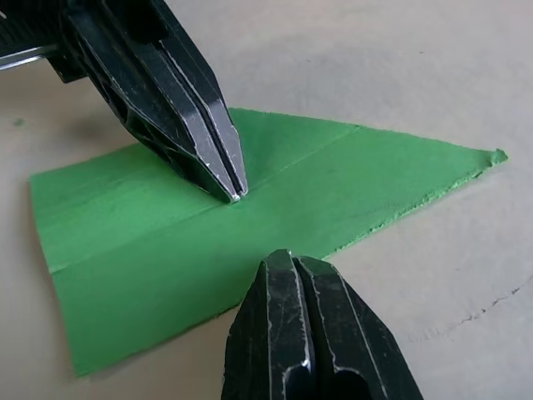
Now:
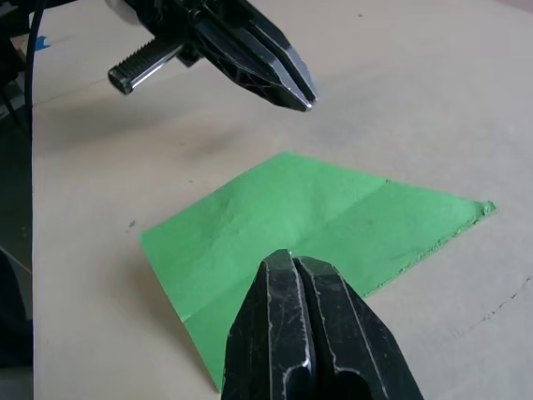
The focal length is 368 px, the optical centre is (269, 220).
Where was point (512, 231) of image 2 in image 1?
[525, 201]
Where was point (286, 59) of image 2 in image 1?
moved
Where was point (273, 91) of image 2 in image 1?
moved
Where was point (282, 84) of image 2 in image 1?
moved
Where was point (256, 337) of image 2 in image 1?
on the gripper
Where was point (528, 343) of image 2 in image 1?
[528, 362]
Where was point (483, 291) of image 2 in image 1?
[476, 279]
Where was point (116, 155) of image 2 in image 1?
hidden
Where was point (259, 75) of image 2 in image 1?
moved
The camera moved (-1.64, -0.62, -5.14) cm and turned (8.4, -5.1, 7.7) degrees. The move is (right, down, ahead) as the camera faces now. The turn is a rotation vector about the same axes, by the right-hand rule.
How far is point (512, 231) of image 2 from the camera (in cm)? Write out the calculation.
Match in image 1: (525, 201)
Lens distortion: small
Without the rotation = (525, 201) rotated by (-8.4, 5.1, -7.7) degrees = (574, 217)
Shift in x = 574 - 512 = 62 px
Pixels from centre = 574 - 269 = 305 px
Depth = (focal length * move right - pixels from centre * move ahead) / shift = (368 * (-1.64) - 305 * (-5.14)) / 62 = (-603.52 - (-1567.7)) / 62 = 964.18 / 62 = 15.6 cm
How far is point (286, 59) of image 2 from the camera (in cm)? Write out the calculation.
Match in image 1: it moved, so can't triangulate
Depth by eye: about 18.4 cm
